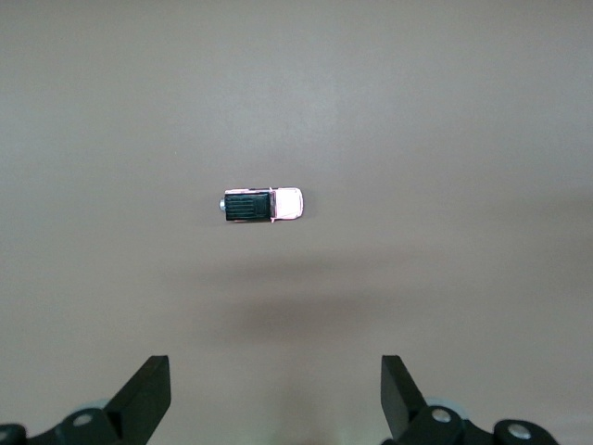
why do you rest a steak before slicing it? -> Resting lets the juices settle back into the meat so less runs out when you cut it.
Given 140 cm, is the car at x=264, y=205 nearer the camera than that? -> Yes
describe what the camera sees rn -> A small vehicle with a pale pink front and a dark top sits on a plain greyish surface, with two black gripper fingers at the bottom of the view.
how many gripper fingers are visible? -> Two fingers.
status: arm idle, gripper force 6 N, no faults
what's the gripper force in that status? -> The gripper force is 6 N.
